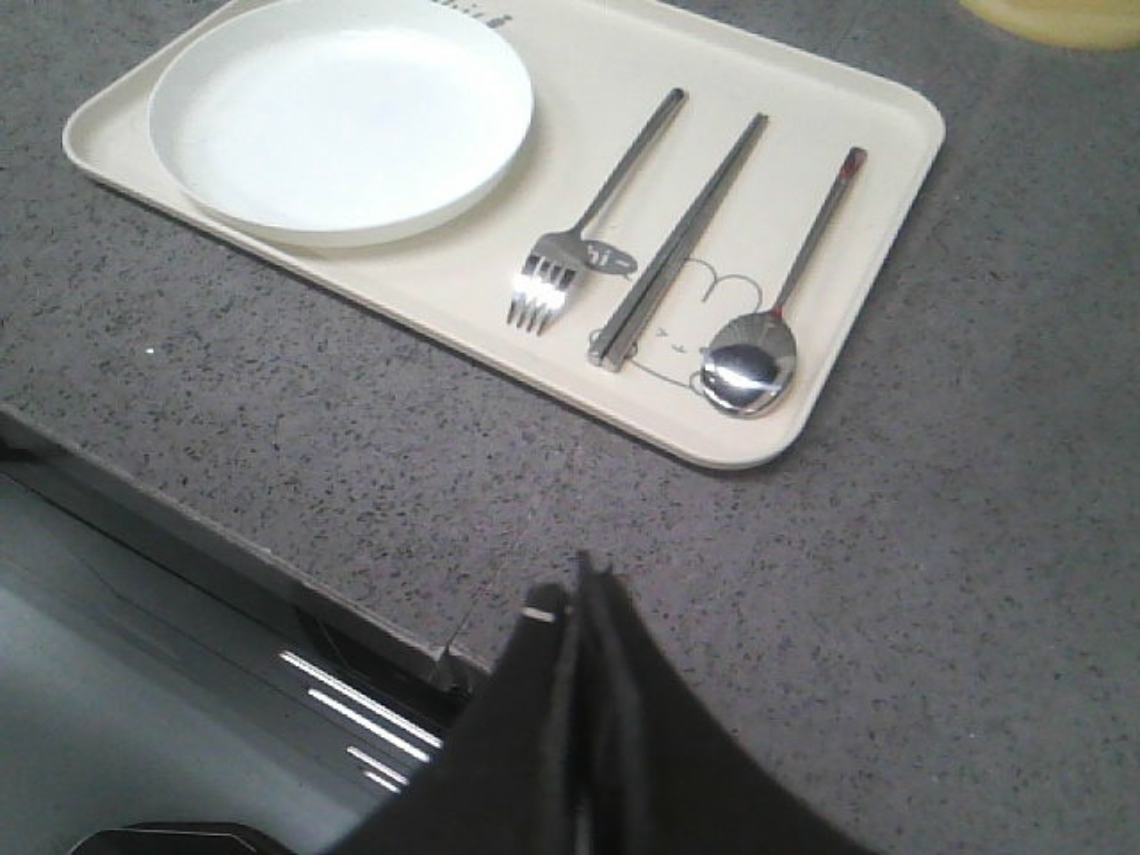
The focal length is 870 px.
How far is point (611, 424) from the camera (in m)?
0.35
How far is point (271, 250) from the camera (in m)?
0.39
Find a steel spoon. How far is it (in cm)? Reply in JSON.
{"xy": [750, 357], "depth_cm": 36.5}
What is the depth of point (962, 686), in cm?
29.9
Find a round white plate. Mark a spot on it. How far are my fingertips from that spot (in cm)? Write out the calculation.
Where the fingertips would meet: pixel (587, 647), depth ≈ 11.7 cm
Round white plate: pixel (323, 123), depth ≈ 44.8 cm
Ahead = object depth - fingertip depth = 44.8 - 11.7 = 33.1 cm
Right of the fingertips ≈ -12.6 cm
Down from the fingertips ≈ -17.6 cm
Total distance = sqrt(ahead^2 + right^2 + down^2) = sqrt(33.1^2 + (-12.6)^2 + (-17.6)^2) = 39.5 cm
